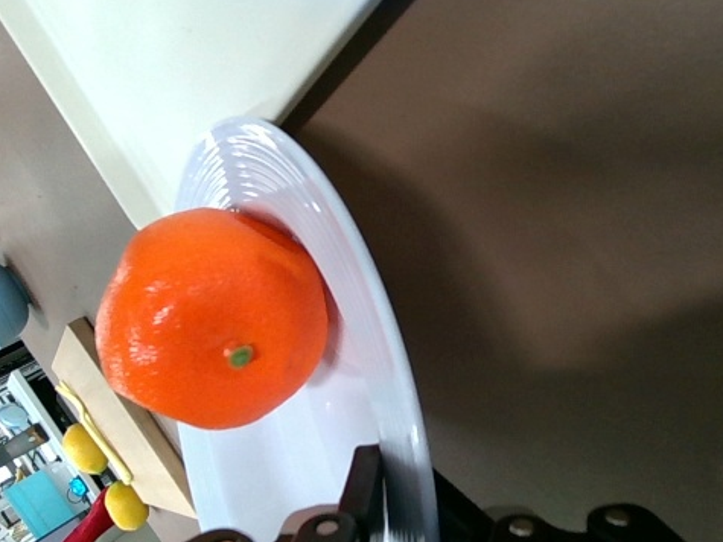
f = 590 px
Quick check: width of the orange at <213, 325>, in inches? 2.6 inches.
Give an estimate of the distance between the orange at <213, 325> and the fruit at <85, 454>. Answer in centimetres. 88.9 centimetres.
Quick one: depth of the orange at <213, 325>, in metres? 0.163 metres.
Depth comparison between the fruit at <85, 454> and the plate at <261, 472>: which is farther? The fruit.
